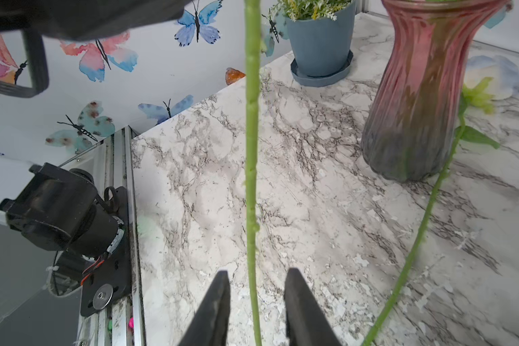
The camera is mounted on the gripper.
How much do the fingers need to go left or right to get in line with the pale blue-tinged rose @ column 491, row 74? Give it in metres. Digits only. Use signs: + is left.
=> -0.33
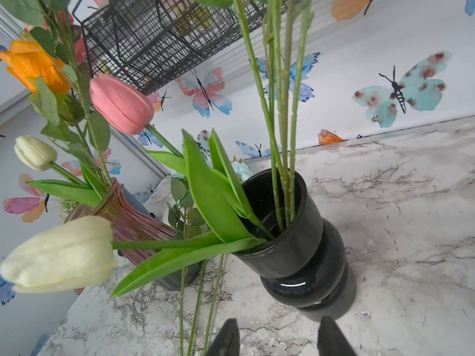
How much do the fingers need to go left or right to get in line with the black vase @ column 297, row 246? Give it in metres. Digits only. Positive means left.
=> -0.02
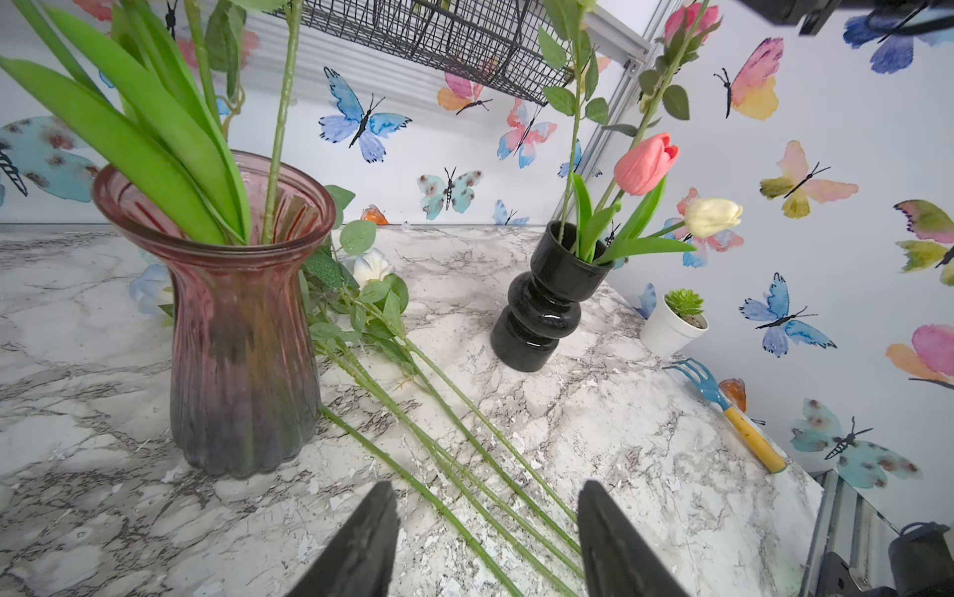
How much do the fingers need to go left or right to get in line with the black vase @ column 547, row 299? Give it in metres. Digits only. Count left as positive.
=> -0.08
